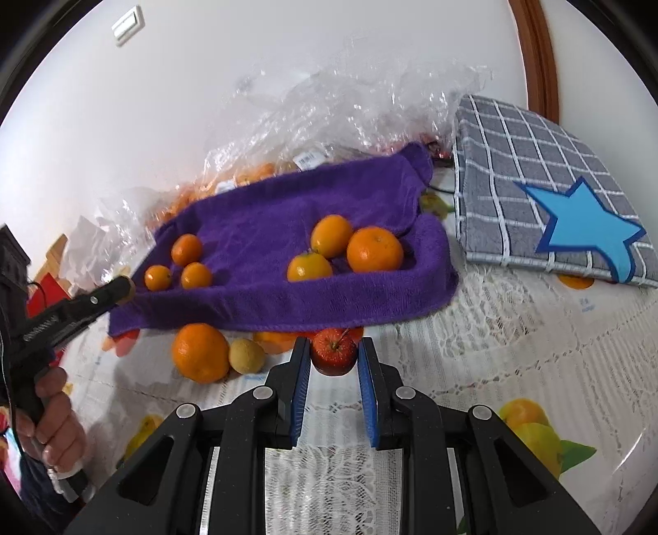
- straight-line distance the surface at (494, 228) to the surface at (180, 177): 24 inches.
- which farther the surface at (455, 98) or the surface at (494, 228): The surface at (455, 98).
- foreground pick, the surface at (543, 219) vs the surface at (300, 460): The surface at (300, 460).
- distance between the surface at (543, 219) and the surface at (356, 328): 7 inches.
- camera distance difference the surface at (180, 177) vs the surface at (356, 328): 12 inches.
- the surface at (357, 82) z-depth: 10 inches.
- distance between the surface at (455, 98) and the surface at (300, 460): 15 inches.
